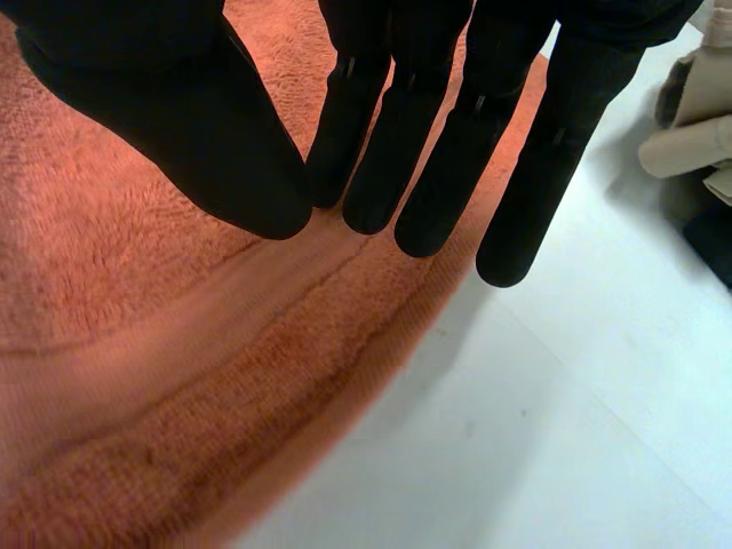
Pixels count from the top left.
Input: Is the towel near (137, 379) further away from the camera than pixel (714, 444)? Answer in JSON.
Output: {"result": false}
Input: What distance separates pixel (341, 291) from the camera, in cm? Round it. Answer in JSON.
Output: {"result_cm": 16}
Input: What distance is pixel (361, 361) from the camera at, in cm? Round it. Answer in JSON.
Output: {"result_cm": 15}
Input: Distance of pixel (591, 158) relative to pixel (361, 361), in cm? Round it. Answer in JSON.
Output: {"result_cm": 20}
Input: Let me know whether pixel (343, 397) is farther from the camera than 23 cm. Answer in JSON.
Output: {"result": false}
